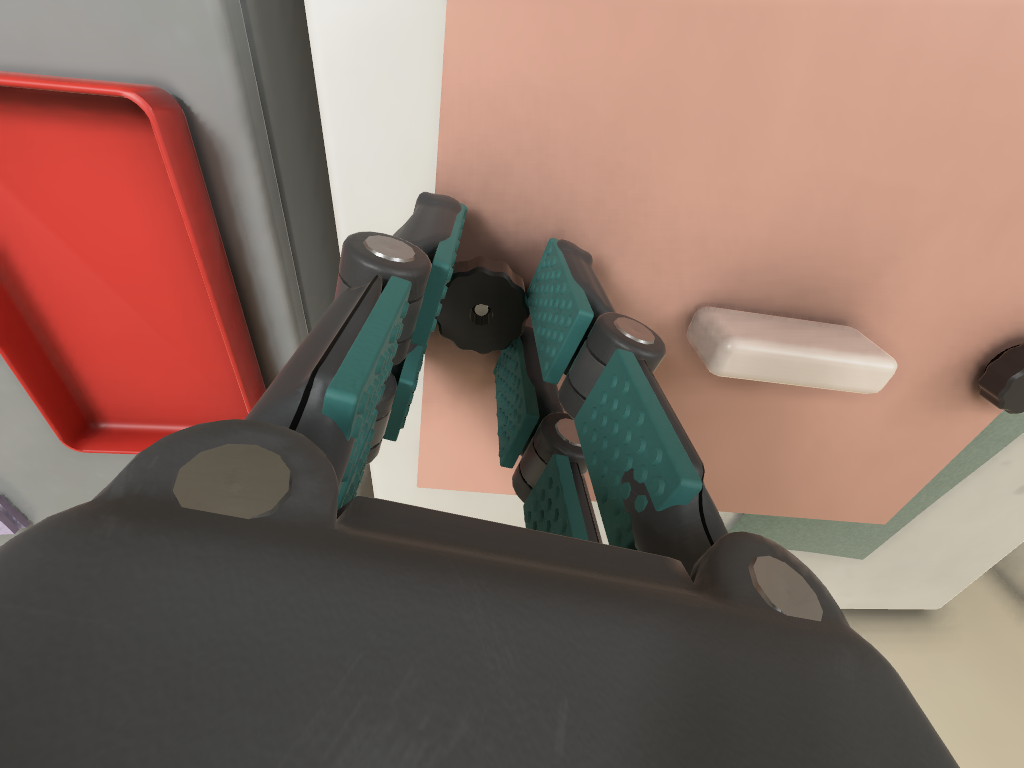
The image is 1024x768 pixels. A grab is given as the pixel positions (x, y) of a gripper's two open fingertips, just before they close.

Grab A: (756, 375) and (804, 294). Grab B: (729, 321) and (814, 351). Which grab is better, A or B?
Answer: A

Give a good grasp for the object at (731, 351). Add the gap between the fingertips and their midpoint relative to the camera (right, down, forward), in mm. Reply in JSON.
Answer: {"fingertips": [[754, 387], [757, 268]], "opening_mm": 48, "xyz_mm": [82, -17, 153]}

